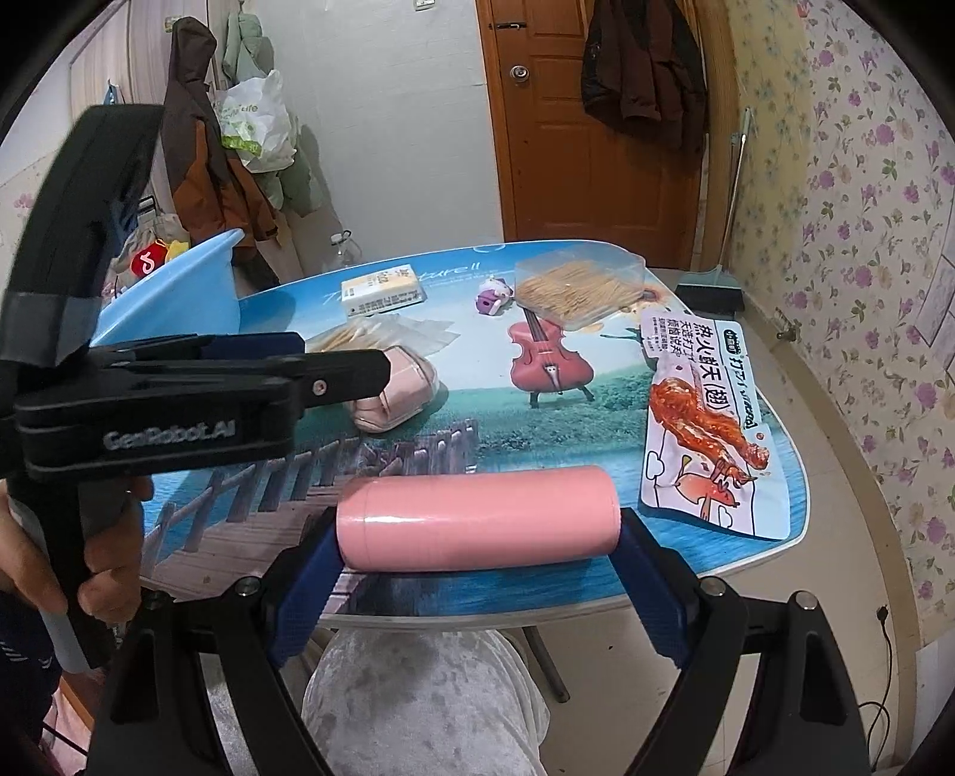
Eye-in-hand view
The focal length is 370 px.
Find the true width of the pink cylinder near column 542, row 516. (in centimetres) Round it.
3
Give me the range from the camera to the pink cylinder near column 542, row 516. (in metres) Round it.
0.10
